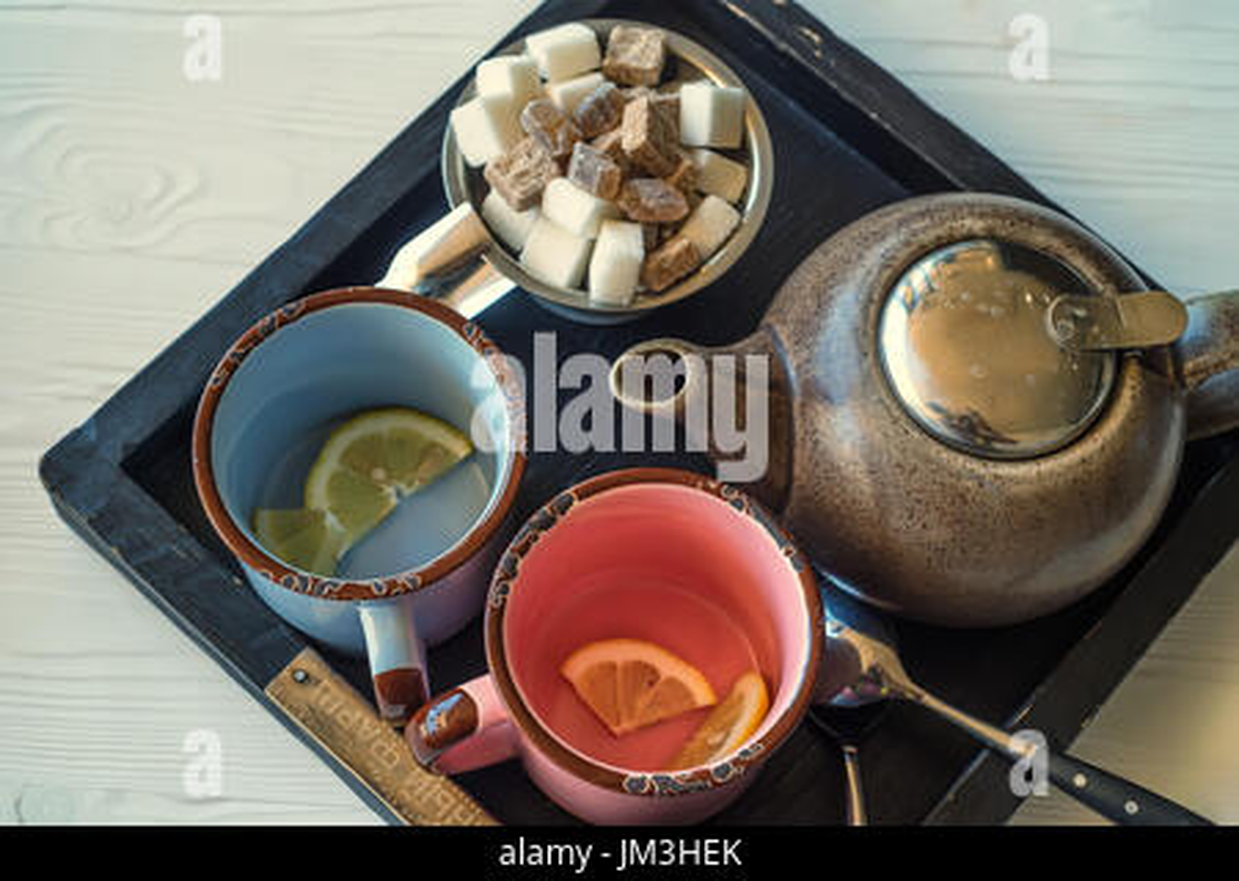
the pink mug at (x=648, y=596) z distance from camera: 20 inches
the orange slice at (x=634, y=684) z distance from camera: 20 inches
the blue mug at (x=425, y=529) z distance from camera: 21 inches
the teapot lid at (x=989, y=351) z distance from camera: 18 inches
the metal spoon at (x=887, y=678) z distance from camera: 20 inches
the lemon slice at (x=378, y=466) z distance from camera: 21 inches
